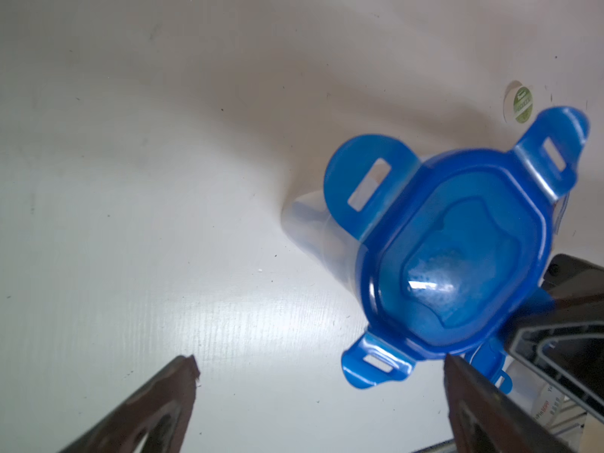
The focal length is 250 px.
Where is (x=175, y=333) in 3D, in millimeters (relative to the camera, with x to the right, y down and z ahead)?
(-103, 82, 215)

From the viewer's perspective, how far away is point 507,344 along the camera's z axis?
0.402 ft

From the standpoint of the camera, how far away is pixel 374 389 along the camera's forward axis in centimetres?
29.7

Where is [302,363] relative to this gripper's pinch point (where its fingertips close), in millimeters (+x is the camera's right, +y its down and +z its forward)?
(-5, 81, 163)

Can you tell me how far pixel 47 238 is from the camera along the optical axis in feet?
0.59

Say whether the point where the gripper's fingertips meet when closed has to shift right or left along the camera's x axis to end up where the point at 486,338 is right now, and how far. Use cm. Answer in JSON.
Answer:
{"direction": "right", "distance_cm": 8.3}

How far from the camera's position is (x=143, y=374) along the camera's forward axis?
8.32 inches

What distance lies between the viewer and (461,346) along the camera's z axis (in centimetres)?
11.4

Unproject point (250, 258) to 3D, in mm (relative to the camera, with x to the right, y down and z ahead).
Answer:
(-44, 26, 226)

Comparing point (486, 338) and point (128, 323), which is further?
point (128, 323)

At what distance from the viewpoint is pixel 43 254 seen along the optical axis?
0.18 meters

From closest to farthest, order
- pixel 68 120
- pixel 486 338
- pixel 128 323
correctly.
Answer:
1. pixel 486 338
2. pixel 68 120
3. pixel 128 323

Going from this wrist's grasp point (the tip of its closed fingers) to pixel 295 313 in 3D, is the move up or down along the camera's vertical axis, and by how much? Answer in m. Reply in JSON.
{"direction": "down", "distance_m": 0.030}

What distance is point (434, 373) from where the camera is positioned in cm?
32.9

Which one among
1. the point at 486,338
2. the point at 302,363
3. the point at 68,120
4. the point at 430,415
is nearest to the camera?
the point at 486,338

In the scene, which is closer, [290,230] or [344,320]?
[290,230]

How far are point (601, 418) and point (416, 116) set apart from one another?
0.25 meters

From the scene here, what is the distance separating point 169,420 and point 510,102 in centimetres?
43.3

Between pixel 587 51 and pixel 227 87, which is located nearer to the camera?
pixel 227 87

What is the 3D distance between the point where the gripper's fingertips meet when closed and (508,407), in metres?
0.06

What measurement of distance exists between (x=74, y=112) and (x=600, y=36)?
66.2cm

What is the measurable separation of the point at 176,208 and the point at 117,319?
3.50 inches

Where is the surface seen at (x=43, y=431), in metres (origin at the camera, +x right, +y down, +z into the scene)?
(-0.185, 0.138, 0.195)

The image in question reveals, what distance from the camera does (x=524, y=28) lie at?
298 mm

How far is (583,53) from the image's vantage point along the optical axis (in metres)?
0.34

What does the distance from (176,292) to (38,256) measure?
0.09 meters

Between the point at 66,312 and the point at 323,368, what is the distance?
0.22m
